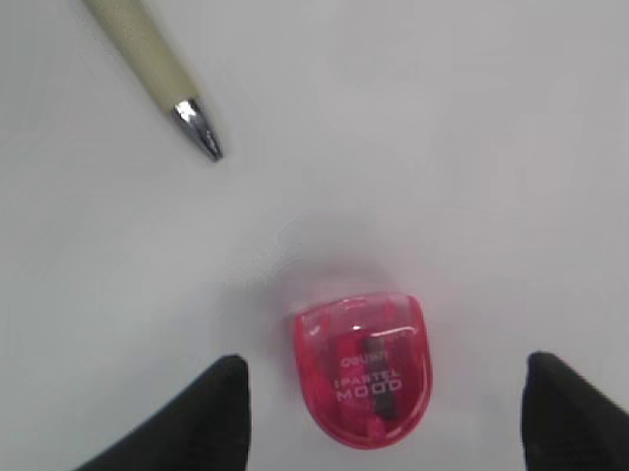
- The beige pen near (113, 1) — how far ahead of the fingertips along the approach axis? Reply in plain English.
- The approach depth from the fingertips to the beige pen is about 2.0 inches.
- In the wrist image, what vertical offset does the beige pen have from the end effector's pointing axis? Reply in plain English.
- The vertical component of the beige pen's offset from the gripper axis, in the wrist image, is 3.0 inches up.
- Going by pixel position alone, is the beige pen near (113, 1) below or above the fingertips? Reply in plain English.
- In the photo, the beige pen near (113, 1) is above the fingertips.
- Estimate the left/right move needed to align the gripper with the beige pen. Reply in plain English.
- The arm's lateral step to align the jaws with the beige pen is 2.6 inches to the left.
